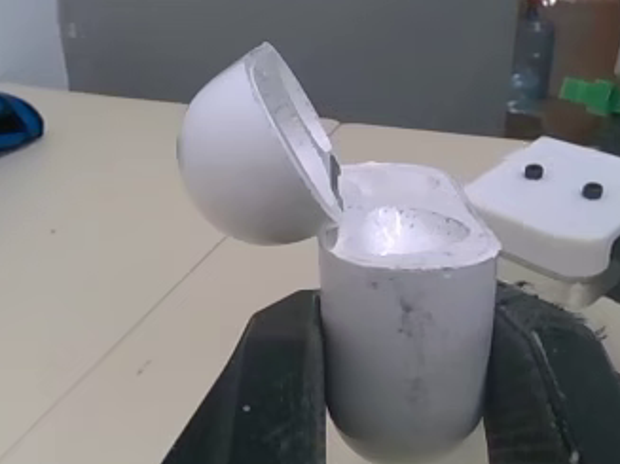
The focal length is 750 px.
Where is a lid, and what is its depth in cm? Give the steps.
Location: (255, 150)
Edge pixels: (211, 82), (303, 237)
Apparent span = √((303 − 211)² + (237 − 82)²) = 180 px
Real span ≈ 2.1 cm
Distance from the camera = focal length × real span ÷ apparent span = 750 × 2.1 ÷ 180 = 8.8 cm
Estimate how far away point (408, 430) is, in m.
0.084
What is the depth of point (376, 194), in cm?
9.2
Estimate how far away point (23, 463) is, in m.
0.303
